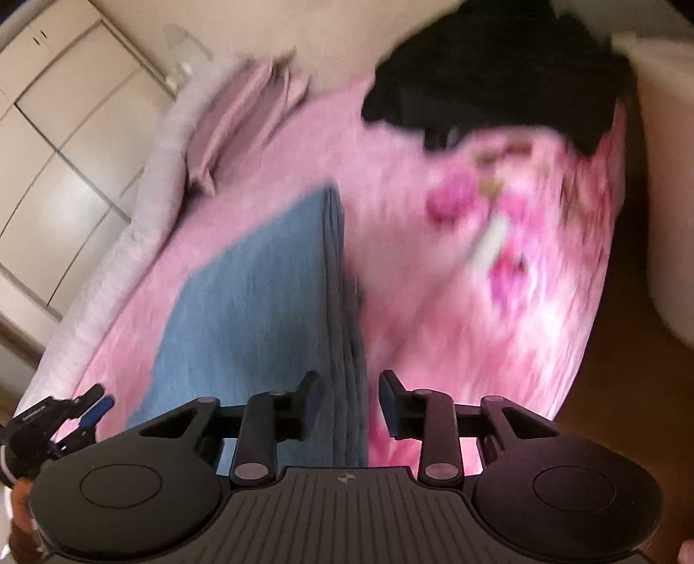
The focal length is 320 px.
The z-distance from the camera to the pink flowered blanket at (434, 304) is 201 mm.
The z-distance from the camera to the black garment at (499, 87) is 219 mm.
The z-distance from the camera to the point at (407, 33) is 474 mm.
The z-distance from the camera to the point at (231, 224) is 550 mm.
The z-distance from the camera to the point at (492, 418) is 77 mm.
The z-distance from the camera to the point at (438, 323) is 192 mm.
